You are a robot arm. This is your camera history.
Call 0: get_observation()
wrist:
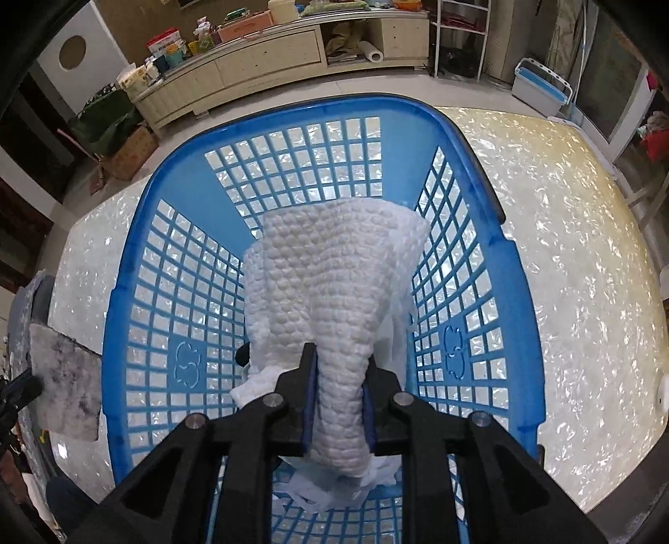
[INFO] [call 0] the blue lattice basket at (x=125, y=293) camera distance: 96 mm
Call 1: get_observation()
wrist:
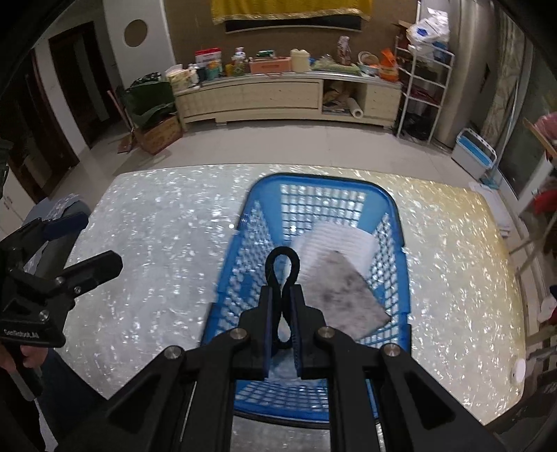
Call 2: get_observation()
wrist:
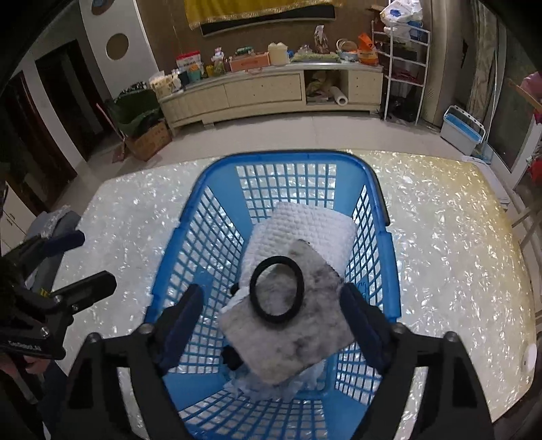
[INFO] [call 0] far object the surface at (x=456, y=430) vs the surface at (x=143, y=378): the surface at (x=143, y=378)
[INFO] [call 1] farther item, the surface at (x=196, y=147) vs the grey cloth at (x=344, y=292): the surface at (x=196, y=147)
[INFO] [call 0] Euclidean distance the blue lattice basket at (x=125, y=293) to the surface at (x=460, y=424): 152 mm
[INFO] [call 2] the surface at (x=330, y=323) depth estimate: 122 mm
